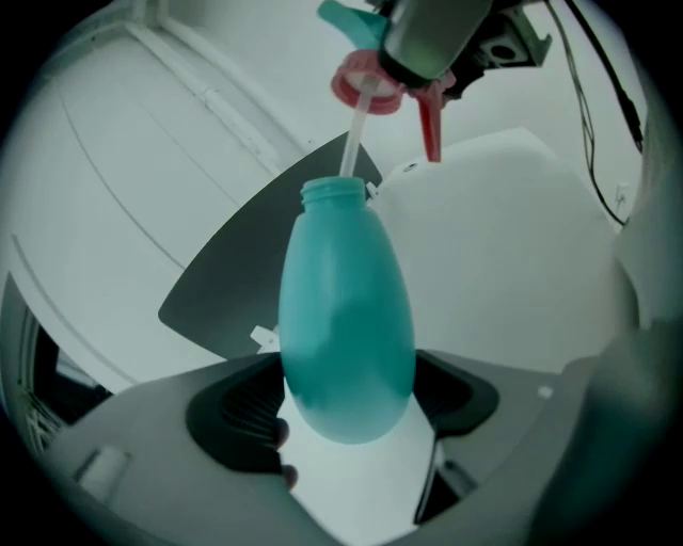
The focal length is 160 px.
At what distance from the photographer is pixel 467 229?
0.221 m

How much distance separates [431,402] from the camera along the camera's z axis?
0.183 feet

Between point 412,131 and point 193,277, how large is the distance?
0.864 metres

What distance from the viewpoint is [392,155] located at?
24.80 inches

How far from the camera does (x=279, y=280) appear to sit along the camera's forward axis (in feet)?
1.208

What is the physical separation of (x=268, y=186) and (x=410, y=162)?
0.594 meters

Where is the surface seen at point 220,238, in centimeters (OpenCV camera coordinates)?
(-24.9, -6.9, 27.7)

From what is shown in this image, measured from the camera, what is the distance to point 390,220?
1.275 ft

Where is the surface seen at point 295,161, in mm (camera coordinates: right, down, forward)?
(-217, -502, 628)

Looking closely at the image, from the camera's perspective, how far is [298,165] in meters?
0.374

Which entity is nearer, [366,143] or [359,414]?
[359,414]

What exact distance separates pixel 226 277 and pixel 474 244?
44.9 cm

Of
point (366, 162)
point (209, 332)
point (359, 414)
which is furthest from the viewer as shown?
point (366, 162)

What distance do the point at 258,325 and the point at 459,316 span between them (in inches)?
15.05

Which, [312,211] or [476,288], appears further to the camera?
[476,288]

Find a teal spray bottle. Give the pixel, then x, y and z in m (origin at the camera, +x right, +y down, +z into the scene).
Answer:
(347, 319), at (0.001, 0.016, 0.052)

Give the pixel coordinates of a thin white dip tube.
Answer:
(351,144)

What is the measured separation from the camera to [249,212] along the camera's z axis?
0.311 meters

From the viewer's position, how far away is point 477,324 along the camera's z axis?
14.1 centimetres
